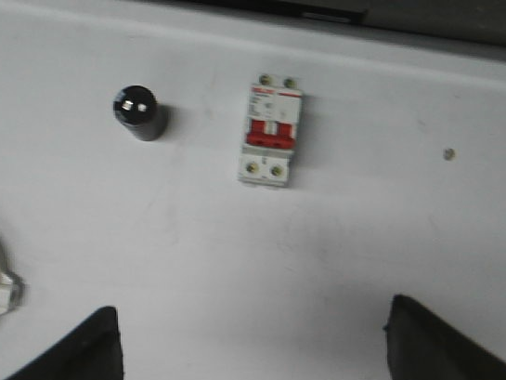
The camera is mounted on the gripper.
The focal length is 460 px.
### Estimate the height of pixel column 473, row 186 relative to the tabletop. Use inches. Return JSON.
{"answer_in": 0.0}

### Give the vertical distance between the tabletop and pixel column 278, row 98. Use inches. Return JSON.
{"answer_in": 2.7}

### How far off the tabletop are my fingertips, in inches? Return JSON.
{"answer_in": 9.7}

